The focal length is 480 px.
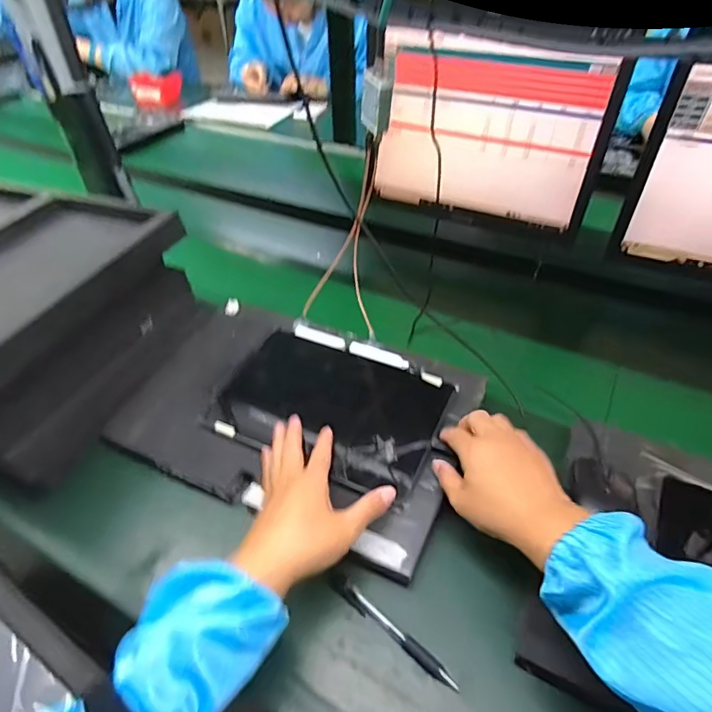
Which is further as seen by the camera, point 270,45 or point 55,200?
point 270,45

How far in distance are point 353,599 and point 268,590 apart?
121 millimetres

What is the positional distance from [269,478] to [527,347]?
0.390 metres

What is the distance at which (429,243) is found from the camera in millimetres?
853

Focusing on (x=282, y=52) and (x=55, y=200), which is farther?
(x=282, y=52)

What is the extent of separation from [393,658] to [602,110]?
0.677 m

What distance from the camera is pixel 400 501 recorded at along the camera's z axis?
466mm

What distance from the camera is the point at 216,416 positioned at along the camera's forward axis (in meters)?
0.548

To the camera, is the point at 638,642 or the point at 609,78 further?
the point at 609,78

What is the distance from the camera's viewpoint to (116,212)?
663mm

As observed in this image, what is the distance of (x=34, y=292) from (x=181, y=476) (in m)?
0.298

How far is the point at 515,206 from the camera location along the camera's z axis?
0.748 m

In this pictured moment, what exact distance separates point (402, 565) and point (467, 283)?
0.548m

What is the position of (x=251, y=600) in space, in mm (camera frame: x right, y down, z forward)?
(-74, 174, 339)

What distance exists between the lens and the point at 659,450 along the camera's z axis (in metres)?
0.543

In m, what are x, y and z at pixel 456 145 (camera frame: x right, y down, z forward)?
(0.152, -0.318, 0.721)

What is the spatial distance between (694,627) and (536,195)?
59.9cm

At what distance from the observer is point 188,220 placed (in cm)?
145.6

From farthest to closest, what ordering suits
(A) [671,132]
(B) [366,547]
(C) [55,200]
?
(C) [55,200], (A) [671,132], (B) [366,547]

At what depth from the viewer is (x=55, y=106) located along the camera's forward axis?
1.879 ft

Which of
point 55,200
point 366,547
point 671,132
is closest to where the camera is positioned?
point 366,547

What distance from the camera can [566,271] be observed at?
770 mm

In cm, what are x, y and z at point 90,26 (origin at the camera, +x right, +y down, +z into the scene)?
(-89.7, -111.2, 160.8)
